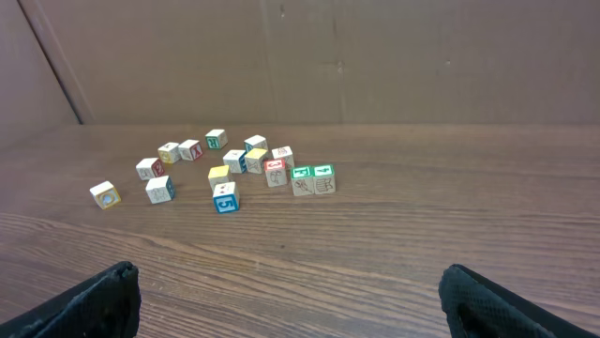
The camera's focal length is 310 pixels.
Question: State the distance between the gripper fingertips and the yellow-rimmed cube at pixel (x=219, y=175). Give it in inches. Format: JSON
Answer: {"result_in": 15.2}

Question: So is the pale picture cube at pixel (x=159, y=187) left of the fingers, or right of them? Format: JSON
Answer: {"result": "left"}

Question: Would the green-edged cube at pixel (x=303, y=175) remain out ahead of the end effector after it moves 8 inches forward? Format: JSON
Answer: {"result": true}

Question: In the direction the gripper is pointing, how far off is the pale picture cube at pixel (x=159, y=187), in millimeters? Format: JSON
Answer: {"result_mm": 333}

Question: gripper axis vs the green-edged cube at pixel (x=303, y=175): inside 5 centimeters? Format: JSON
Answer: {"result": false}

